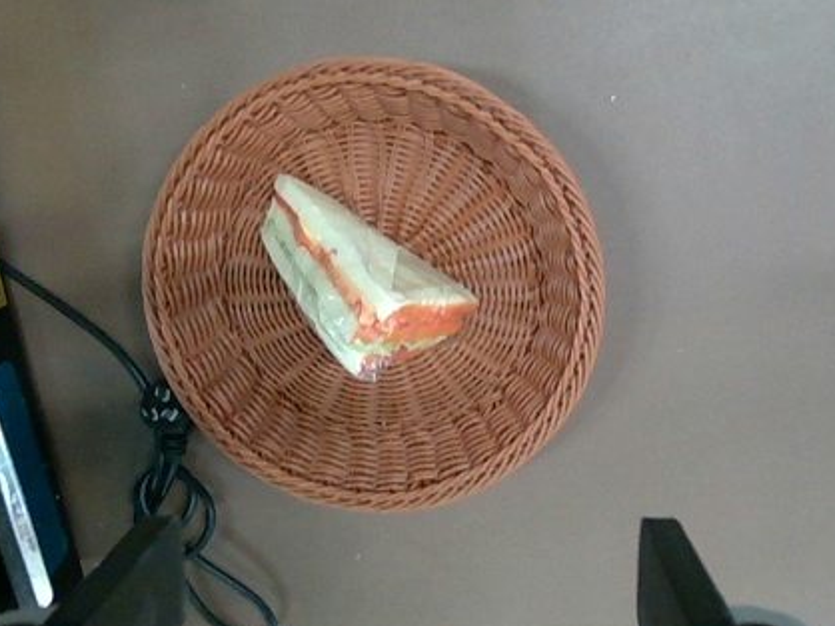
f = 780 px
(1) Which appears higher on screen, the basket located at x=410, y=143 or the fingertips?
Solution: the basket located at x=410, y=143
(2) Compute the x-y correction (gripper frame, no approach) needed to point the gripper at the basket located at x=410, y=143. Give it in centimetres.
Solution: left: 2.8 centimetres, up: 8.5 centimetres
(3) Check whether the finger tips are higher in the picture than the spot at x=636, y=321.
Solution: no
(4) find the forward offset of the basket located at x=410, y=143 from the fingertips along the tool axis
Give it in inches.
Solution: 14.3 inches
